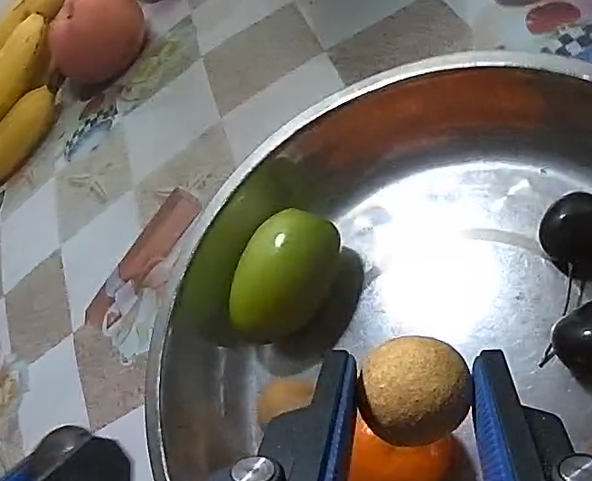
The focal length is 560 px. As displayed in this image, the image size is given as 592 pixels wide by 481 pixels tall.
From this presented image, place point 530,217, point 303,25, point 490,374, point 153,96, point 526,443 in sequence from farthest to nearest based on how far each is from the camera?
point 153,96, point 303,25, point 530,217, point 490,374, point 526,443

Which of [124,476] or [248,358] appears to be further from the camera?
[248,358]

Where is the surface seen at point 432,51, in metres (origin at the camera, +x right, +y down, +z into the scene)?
(0.063, -0.090, 0.247)

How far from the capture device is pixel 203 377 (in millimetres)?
221

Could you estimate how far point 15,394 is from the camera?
0.309 meters

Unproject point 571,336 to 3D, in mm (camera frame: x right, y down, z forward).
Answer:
(84, 31, 154)

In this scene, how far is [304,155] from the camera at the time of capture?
0.747 ft

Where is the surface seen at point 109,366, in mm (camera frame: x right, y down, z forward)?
(-99, 65, 274)

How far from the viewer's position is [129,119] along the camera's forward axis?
0.344m

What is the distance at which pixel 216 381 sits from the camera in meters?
0.223

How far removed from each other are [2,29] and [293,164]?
1.054 ft

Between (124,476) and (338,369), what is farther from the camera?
(124,476)

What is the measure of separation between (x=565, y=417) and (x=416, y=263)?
82 mm

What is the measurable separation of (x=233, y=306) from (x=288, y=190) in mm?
54

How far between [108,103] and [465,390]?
0.332 meters

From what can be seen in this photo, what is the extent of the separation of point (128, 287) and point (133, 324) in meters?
0.022

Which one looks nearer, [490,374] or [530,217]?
[490,374]

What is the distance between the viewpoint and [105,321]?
287mm

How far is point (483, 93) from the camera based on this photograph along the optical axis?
19.8cm

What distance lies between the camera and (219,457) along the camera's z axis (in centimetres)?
20.7

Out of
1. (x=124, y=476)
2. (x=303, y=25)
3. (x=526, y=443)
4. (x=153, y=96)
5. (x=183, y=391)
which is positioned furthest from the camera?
(x=153, y=96)

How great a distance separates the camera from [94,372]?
27.9cm

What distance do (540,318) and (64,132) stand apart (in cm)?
34.7
